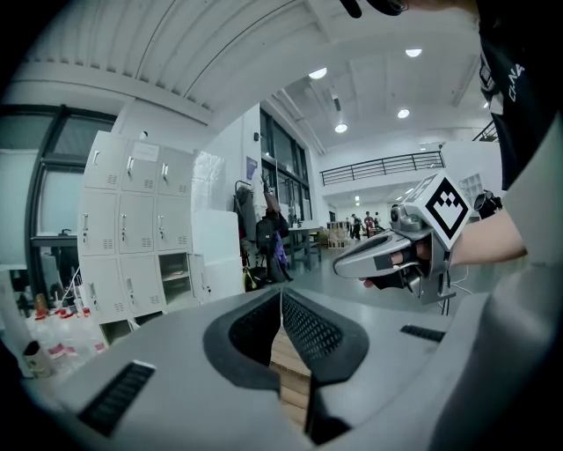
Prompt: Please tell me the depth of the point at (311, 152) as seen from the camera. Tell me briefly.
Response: Maybe 615 cm.

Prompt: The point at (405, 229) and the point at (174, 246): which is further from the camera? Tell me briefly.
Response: the point at (174, 246)

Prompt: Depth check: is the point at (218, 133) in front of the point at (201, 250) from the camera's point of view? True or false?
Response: False

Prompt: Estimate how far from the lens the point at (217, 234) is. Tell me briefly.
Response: Close to 127 cm.

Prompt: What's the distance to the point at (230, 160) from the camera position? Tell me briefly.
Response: Its depth is about 210 cm.

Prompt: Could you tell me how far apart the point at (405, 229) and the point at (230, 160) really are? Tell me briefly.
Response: My estimate is 247 cm.

